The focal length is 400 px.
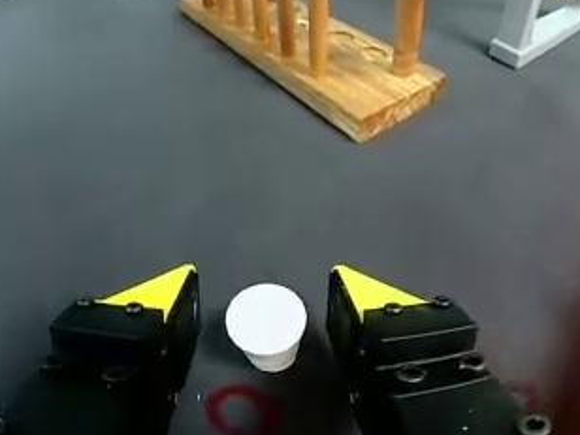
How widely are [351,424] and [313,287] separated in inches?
2.02

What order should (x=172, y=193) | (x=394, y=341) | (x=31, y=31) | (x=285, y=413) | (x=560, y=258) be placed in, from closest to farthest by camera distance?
(x=394, y=341), (x=285, y=413), (x=560, y=258), (x=172, y=193), (x=31, y=31)

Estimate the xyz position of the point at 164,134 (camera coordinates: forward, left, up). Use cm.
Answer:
(20.0, 6.6, 4.2)

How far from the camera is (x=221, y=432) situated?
107mm

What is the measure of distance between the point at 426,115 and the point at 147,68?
187 millimetres

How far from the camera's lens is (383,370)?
0.252 ft

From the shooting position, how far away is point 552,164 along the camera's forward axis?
16.6cm

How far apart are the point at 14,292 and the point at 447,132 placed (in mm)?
214

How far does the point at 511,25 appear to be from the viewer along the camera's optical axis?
0.707 feet

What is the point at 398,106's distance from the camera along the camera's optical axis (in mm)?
188

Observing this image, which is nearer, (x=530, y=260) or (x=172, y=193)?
(x=530, y=260)

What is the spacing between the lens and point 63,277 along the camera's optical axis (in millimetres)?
142

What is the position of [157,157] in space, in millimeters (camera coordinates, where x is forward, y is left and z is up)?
(188, 66, 28)

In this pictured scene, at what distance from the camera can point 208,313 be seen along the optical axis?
0.440ft

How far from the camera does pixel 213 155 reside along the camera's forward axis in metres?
0.19

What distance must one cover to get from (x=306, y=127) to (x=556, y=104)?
157 millimetres

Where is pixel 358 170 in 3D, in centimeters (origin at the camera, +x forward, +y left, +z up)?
(17.5, -3.1, 2.0)

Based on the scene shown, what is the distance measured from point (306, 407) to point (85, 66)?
0.28 m

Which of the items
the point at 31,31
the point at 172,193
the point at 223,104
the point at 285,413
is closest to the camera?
the point at 285,413

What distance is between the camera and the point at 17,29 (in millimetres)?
345

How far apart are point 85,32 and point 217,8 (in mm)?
142

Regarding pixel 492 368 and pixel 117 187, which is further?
pixel 117 187

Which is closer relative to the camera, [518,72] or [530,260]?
[530,260]
